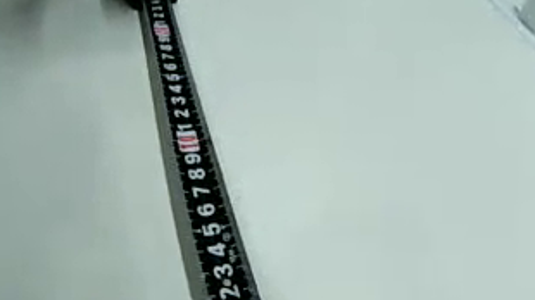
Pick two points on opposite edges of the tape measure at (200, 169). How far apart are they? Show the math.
Physical size ≈ 2.7 cm
Endpoints: (168, 180), (218, 164)
Size in pixels = √((218 - 168)² + (180 - 164)²) = 52 px
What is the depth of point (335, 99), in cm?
22.4
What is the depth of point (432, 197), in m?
0.190
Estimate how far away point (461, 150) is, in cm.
21.0
